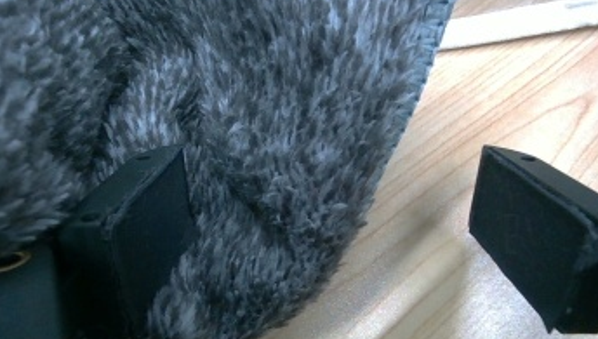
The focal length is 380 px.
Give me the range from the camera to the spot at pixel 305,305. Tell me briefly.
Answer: Maybe 94mm.
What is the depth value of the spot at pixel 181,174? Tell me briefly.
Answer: Depth: 92mm.
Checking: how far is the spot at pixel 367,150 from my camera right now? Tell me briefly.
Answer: Somewhere near 77mm.
